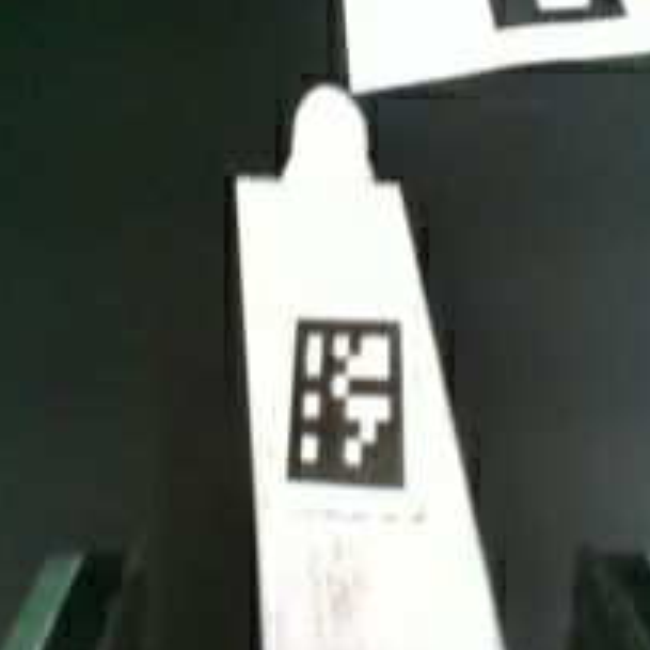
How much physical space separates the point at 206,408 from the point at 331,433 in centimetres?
5.7

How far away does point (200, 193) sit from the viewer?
0.161 m

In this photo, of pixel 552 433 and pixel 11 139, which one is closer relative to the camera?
pixel 552 433

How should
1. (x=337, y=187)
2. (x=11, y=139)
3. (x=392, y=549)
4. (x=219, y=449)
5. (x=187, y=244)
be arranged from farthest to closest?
(x=11, y=139), (x=187, y=244), (x=219, y=449), (x=337, y=187), (x=392, y=549)

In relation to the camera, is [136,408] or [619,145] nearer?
[136,408]

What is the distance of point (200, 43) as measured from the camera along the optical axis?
188 millimetres

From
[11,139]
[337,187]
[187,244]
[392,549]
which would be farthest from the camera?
[11,139]

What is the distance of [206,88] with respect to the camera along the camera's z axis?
0.179 metres

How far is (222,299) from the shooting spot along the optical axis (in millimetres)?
145

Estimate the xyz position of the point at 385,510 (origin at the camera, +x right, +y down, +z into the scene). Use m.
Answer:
(0.010, 0.017, 0.081)

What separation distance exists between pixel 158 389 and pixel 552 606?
0.101 meters

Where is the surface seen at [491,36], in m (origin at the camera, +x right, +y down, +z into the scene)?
(0.059, -0.057, 0.179)

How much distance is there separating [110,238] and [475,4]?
135mm

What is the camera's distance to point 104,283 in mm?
150

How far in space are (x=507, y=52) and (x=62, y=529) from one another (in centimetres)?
15.9

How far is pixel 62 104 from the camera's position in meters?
0.180

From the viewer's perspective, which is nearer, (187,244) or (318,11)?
(187,244)

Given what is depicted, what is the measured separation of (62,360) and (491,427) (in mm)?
115

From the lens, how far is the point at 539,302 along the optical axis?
0.138m

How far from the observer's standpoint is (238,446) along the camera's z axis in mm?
128

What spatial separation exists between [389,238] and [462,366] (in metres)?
0.042

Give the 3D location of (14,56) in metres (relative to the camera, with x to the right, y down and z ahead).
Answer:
(-0.117, -0.057, 0.192)

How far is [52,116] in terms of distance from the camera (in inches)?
7.00
